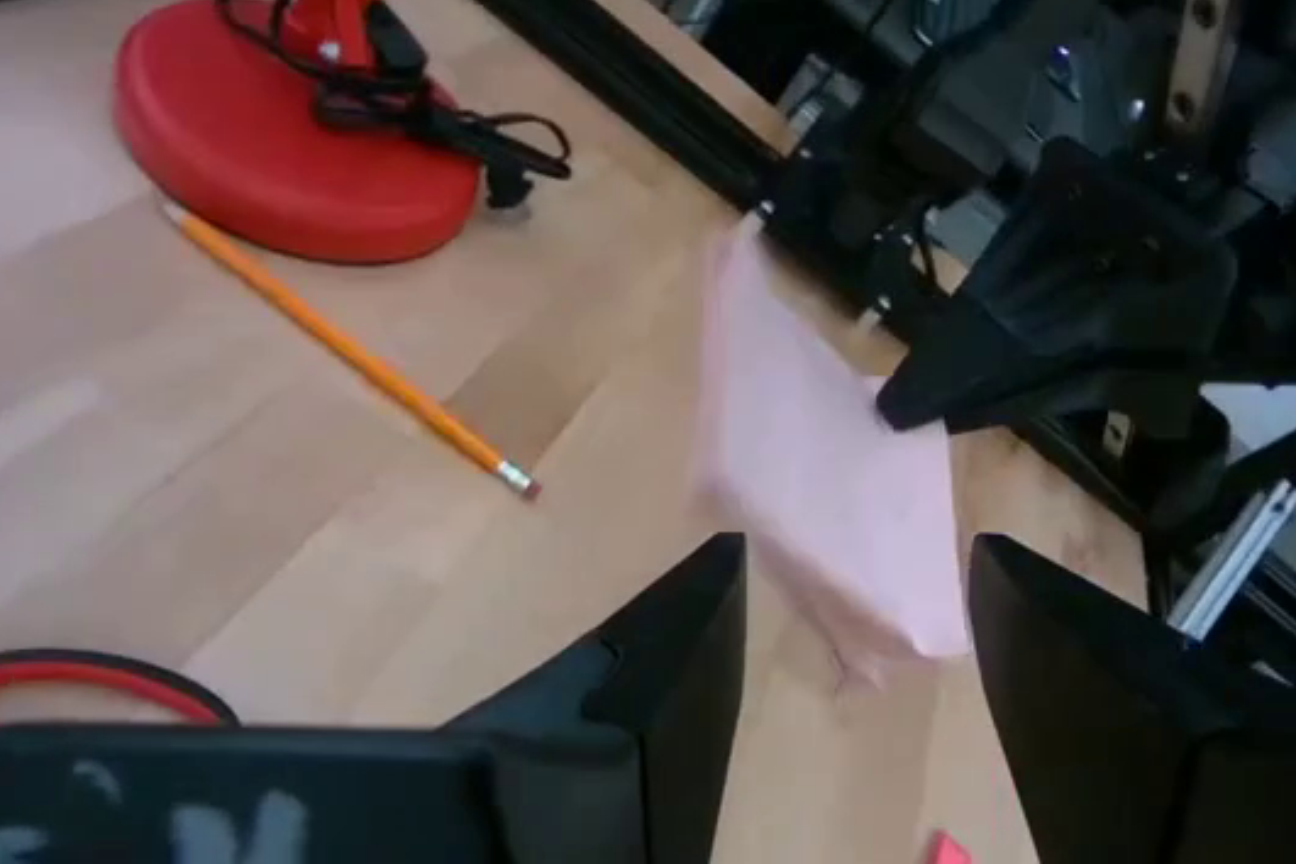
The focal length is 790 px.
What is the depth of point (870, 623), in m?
0.163
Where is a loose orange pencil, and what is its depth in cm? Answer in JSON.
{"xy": [342, 352], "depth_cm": 32.7}
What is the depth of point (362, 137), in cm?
35.9
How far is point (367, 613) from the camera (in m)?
0.278
